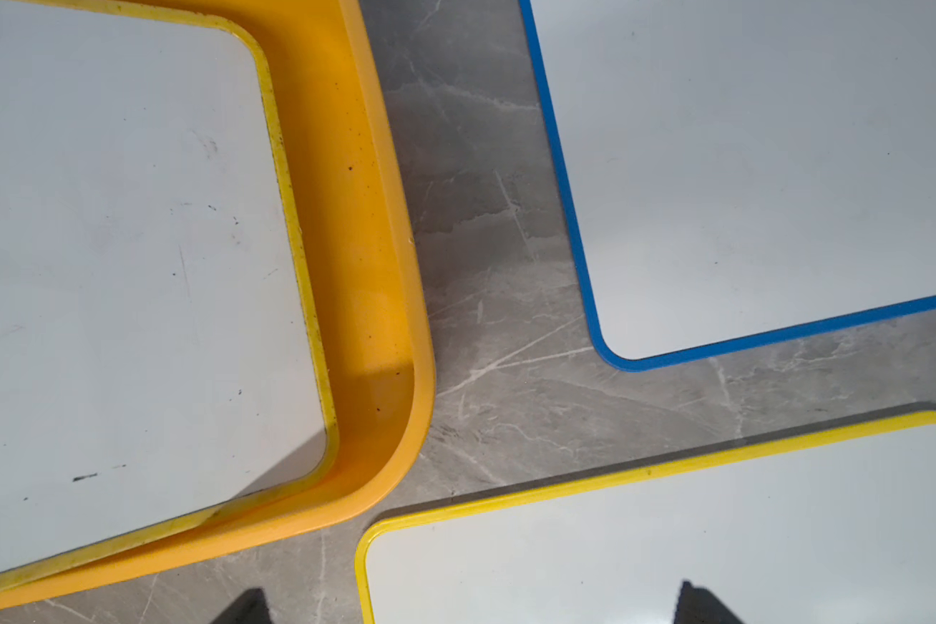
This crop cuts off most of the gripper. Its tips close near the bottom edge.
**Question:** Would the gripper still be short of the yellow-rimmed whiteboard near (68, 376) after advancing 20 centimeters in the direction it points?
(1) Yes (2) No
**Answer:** 2

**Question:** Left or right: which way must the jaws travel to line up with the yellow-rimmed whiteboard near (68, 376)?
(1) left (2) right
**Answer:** 1

